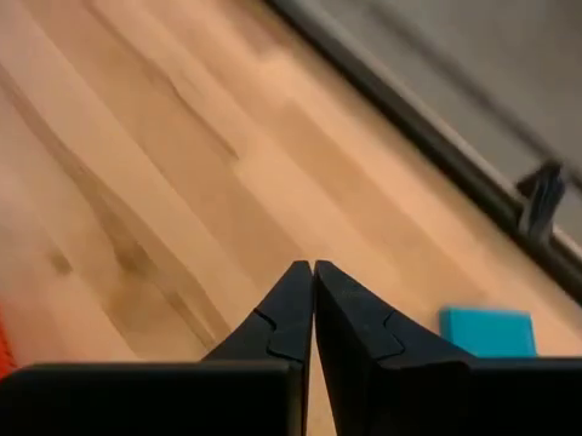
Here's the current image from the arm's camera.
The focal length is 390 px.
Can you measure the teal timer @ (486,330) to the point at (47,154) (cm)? approx. 35.2 cm
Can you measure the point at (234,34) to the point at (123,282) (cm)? approx. 25.8 cm
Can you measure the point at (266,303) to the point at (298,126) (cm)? approx. 28.7 cm
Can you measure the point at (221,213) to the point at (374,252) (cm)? approx. 12.2 cm
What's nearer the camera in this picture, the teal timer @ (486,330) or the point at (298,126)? the teal timer @ (486,330)
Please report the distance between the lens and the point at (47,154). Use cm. approx. 30.0 cm
